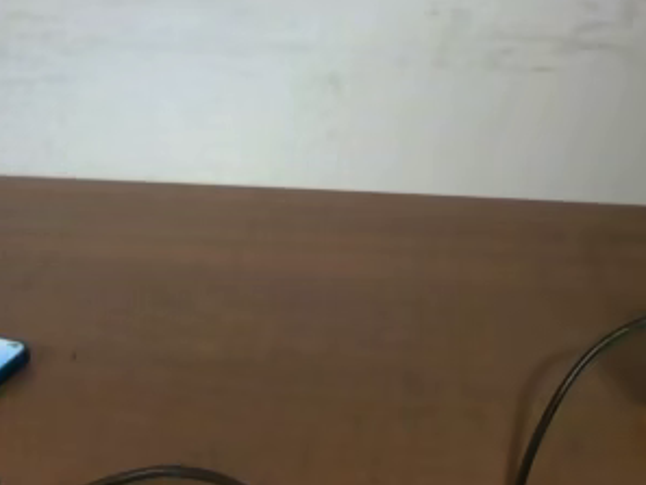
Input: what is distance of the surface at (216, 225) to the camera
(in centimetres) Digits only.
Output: 57.9
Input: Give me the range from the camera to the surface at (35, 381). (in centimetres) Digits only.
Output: 39.9
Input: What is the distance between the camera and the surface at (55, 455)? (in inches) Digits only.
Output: 13.6
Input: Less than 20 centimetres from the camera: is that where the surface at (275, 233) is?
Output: No
